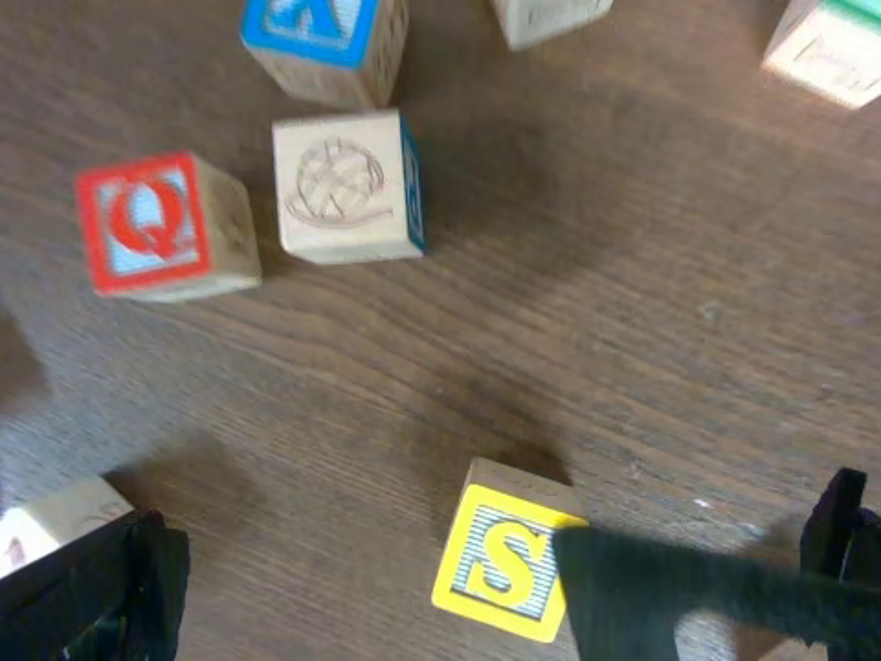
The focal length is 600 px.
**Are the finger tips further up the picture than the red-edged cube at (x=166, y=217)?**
no

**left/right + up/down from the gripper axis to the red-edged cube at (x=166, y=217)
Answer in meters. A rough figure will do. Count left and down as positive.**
+0.07, -0.04

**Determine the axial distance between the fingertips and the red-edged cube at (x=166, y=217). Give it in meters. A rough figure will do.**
0.07

